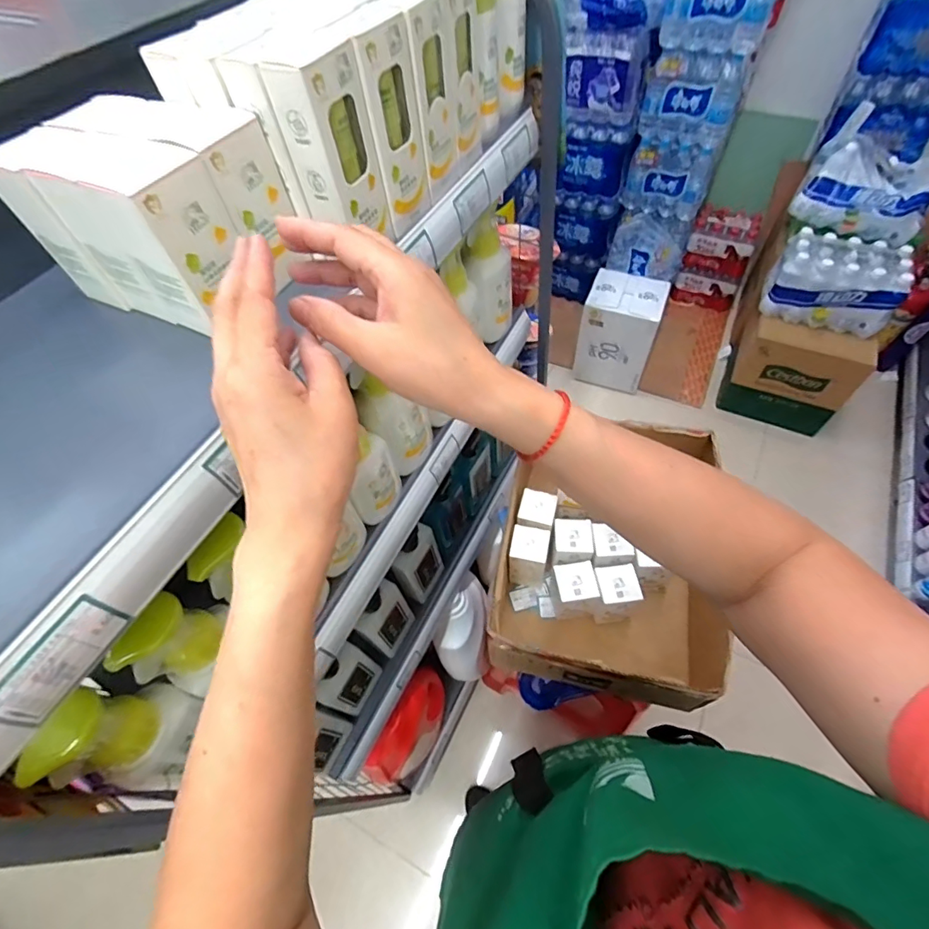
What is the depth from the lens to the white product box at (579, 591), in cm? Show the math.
Edges: (577, 562), (577, 614)
Real span across the line of sight ≈ 7.3 cm
Span in pixels = 614 − 562 = 52 px
Focal length ≈ 480 px
Distance from the camera = focal length × real span / span in pixels = 480 × 7.3 / 52 = 67.4 cm
